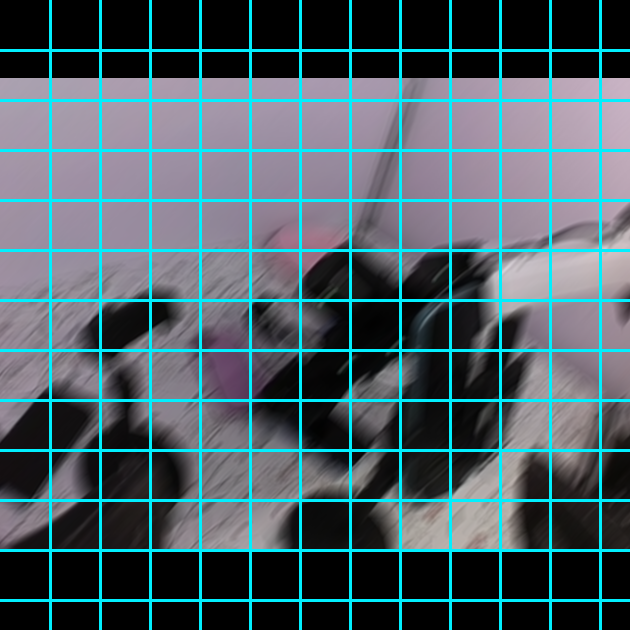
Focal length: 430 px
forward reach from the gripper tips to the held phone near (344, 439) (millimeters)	288
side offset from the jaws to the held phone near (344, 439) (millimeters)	right by 5
